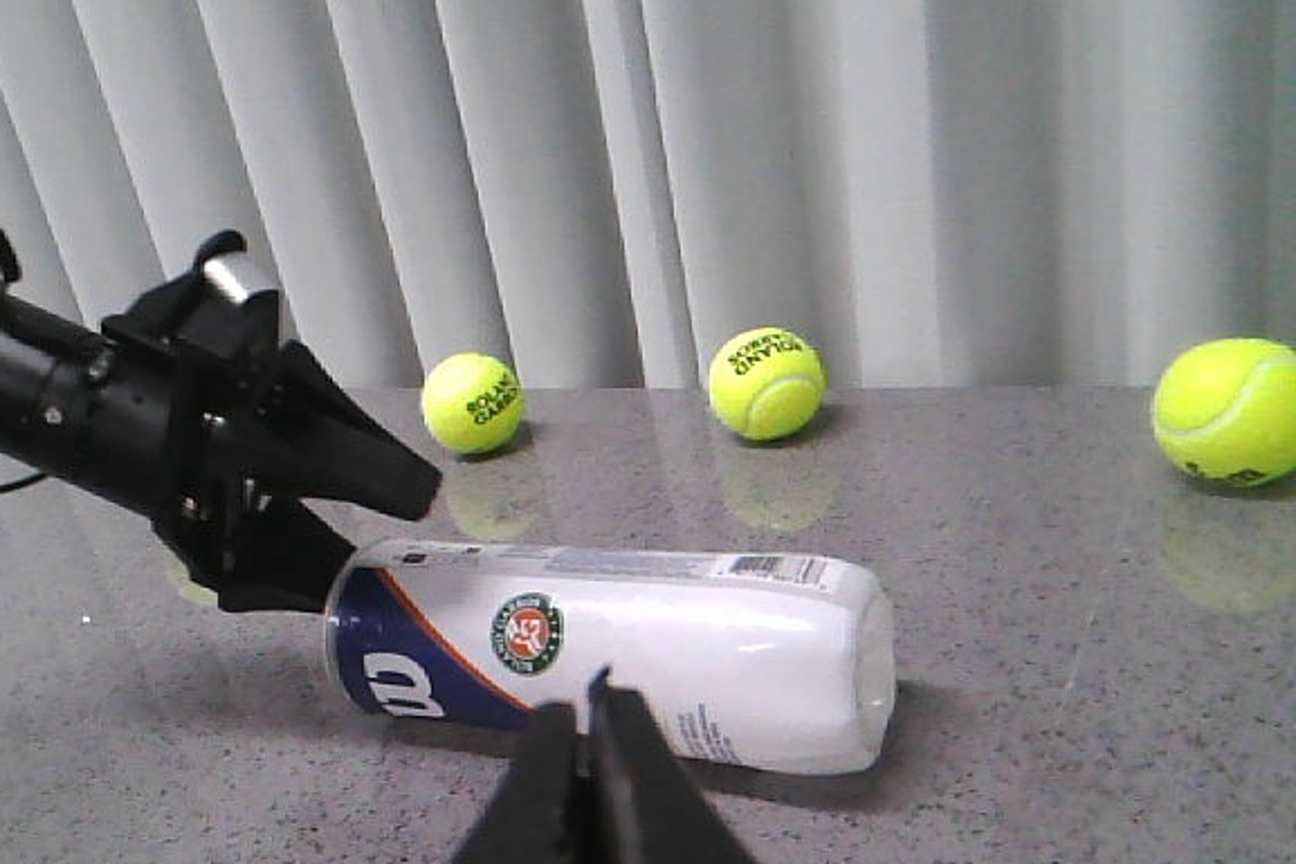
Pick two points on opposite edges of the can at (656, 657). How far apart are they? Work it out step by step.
True size ≈ 21.0 cm
Opposite edges: (327, 646), (893, 666)
Apparent size = √((893 - 327)² + (666 - 646)²) = 566 px
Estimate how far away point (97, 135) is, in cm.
98.9
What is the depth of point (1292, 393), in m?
0.472
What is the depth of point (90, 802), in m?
0.455
